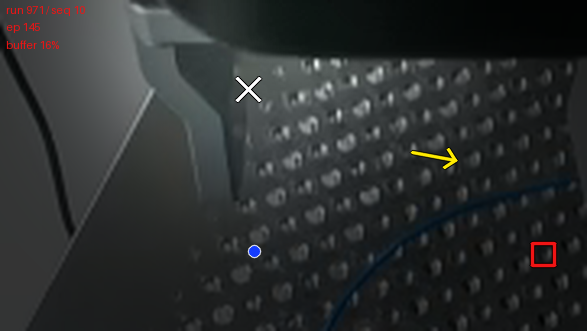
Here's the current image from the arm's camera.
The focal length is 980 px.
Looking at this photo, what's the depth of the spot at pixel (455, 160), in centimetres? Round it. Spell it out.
forty-eight centimetres

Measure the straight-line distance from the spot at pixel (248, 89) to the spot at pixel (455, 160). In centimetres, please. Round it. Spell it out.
eleven centimetres

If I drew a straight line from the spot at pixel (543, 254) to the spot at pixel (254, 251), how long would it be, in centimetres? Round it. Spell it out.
fourteen centimetres

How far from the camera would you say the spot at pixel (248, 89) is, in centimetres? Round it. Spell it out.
forty-seven centimetres

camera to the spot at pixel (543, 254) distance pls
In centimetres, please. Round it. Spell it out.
forty-seven centimetres

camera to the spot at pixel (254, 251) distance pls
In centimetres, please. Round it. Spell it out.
forty-five centimetres

